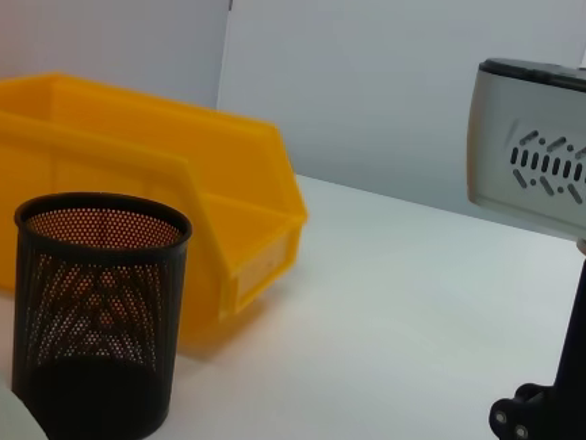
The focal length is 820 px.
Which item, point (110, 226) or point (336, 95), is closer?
point (110, 226)

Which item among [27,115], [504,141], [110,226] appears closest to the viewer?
[504,141]

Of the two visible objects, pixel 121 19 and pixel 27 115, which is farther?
pixel 121 19

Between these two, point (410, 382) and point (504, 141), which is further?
point (410, 382)

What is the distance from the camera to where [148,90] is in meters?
0.818

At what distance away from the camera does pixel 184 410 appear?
442 millimetres

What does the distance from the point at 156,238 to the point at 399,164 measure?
0.577m

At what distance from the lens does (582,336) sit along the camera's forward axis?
27.0cm

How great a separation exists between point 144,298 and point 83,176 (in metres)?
0.137

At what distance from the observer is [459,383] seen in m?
0.519

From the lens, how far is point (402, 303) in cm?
62.6

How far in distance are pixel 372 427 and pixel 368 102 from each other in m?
0.563

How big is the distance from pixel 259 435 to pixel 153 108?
0.900ft

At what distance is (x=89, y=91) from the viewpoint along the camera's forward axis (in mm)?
619

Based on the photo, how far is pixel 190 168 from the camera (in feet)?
1.524

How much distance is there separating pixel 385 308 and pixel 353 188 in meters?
0.312

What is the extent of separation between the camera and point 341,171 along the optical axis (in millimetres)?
988

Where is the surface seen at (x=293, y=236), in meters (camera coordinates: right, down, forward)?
(0.000, 0.011, 0.579)

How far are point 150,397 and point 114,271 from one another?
76 millimetres

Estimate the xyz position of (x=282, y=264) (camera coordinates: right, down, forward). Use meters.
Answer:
(-0.008, 0.031, 0.573)

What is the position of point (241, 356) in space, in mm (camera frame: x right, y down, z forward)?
(-32, 85, 508)

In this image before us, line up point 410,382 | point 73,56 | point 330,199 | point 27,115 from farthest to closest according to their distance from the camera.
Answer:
point 330,199, point 73,56, point 27,115, point 410,382

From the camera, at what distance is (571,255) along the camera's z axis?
808mm
